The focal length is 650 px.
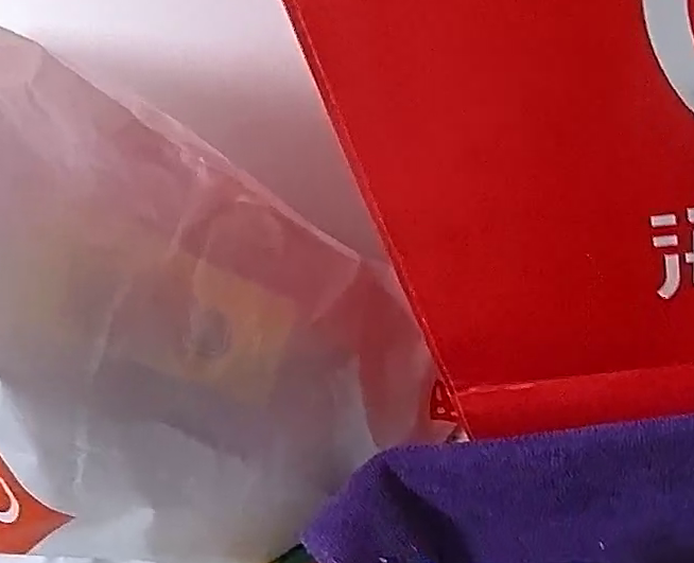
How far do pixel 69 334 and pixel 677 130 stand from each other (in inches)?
6.03

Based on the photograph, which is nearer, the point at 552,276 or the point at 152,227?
the point at 552,276

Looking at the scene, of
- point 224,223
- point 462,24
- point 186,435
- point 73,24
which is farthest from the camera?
point 73,24

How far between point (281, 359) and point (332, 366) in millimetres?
21

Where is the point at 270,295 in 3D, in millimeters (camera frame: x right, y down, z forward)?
(-24, 4, 205)

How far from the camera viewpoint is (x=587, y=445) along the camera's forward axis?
177mm

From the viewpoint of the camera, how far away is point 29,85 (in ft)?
0.56

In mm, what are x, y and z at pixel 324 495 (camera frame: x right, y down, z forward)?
(-9, 71, 212)

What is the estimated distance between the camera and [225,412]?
189 mm

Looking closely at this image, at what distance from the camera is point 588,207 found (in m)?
0.15

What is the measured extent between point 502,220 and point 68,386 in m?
0.12

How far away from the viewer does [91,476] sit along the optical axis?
175mm

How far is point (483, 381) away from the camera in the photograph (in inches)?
7.48

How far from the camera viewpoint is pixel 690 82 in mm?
123

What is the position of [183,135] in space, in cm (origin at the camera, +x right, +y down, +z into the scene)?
(-5.7, -5.2, 21.6)

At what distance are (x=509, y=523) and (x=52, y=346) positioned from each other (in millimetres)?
146

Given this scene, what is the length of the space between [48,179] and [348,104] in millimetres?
84

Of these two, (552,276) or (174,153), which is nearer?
(552,276)

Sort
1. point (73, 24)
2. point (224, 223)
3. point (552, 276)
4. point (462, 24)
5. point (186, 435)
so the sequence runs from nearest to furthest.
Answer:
point (462, 24) < point (552, 276) < point (186, 435) < point (224, 223) < point (73, 24)

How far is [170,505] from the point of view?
19.0 centimetres

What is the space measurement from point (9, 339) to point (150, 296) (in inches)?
1.66

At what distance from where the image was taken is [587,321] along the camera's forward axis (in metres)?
0.17

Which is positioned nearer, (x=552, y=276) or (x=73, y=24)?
(x=552, y=276)
